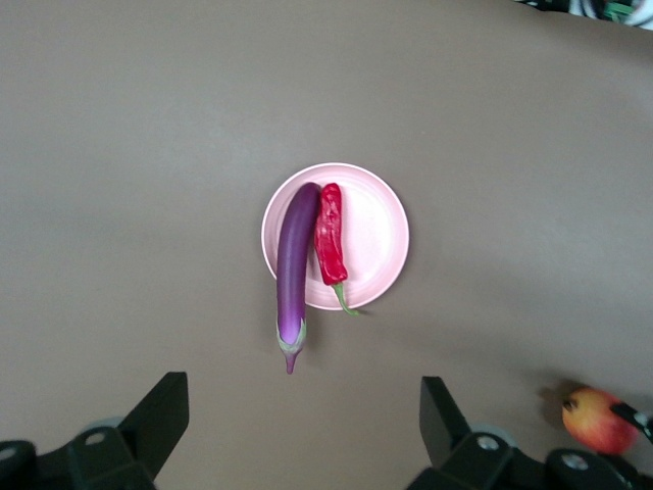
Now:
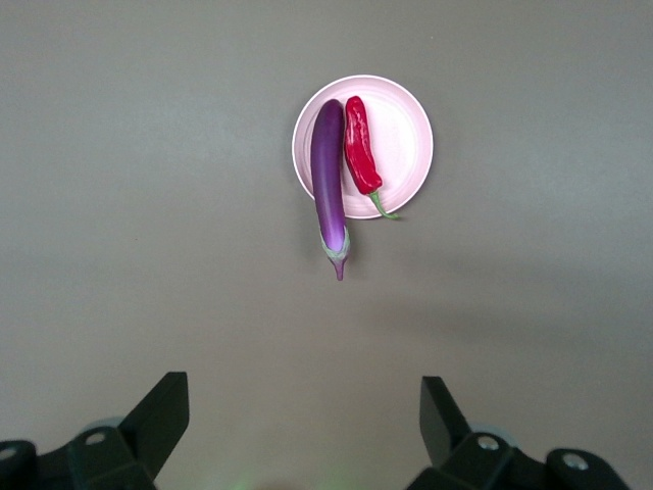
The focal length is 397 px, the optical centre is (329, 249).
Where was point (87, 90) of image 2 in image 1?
[71, 137]
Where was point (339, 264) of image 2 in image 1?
[290, 358]
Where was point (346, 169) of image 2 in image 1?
[314, 255]
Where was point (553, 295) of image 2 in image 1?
[520, 418]
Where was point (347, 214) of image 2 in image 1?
[309, 302]
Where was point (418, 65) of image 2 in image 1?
[405, 159]
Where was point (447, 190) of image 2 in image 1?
[419, 290]
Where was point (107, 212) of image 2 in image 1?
[72, 259]
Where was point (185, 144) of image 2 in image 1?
[158, 203]
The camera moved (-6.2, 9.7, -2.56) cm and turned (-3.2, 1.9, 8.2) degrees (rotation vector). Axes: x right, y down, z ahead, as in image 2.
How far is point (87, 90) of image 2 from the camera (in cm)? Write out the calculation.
Match in image 1: (71, 137)
Lens distortion: small
With the camera's turn undone = (71, 137) rotated by (3.2, -1.9, -8.2) degrees = (32, 151)
Parallax in y = 151 - 90 = 61 px
Pixels from centre = 151 - 249 = -98 px
Depth = (focal length · move down - pixels from centre · move ahead) / parallax = (397 · 9.7 - (-98) · (-2.56)) / 61 = (3850.9 - 250.88) / 61 = 3600.02 / 61 = 59.0 cm
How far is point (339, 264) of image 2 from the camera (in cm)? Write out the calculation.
Match in image 1: (290, 358)
Lens distortion: small
With the camera's turn undone = (290, 358) rotated by (3.2, -1.9, -8.2) degrees = (292, 340)
Parallax in y = 340 - 264 = 76 px
Pixels from centre = 340 - 249 = 91 px
Depth = (focal length · move down - pixels from centre · move ahead) / parallax = (397 · 9.7 - 91 · (-2.56)) / 76 = (3850.9 - (-232.96)) / 76 = 4083.86 / 76 = 53.7 cm
